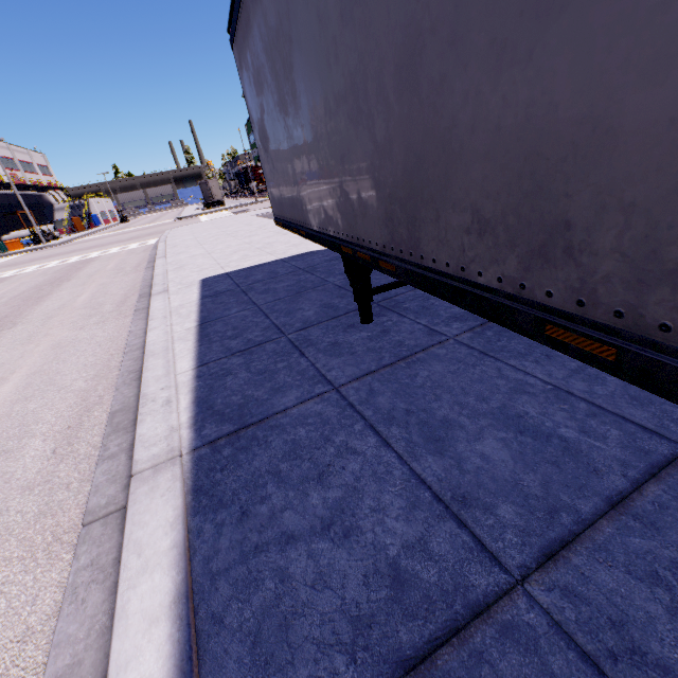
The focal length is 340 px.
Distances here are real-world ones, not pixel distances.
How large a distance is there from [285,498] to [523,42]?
2221 mm

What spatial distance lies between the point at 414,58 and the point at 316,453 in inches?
85.8

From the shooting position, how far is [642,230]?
35.6 inches

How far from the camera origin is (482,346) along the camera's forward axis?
3.01 m

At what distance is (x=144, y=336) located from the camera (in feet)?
17.7

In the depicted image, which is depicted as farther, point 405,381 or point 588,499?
point 405,381

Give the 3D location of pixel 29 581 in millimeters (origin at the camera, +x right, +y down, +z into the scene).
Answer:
(-1885, 1473, 2062)

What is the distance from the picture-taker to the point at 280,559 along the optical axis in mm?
1638

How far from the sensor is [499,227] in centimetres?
136

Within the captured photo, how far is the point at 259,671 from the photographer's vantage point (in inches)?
50.3

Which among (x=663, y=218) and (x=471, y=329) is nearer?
(x=663, y=218)

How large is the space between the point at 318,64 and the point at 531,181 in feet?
7.02

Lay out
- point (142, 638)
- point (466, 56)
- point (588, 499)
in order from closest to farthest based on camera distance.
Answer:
1. point (466, 56)
2. point (142, 638)
3. point (588, 499)

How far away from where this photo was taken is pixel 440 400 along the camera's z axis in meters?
2.46

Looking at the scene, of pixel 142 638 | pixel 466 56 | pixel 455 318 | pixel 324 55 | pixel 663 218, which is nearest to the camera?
pixel 663 218

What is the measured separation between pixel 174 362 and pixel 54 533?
185 centimetres

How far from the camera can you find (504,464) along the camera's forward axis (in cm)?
189

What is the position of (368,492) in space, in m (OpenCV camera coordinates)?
(0.16, 0.85, 1.89)

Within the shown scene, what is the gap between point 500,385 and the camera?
98.6 inches

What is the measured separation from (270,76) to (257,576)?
4563mm

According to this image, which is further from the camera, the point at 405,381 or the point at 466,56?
the point at 405,381

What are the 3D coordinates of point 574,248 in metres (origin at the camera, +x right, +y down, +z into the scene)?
(0.76, -0.29, 1.09)

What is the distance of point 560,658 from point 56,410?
4860 mm
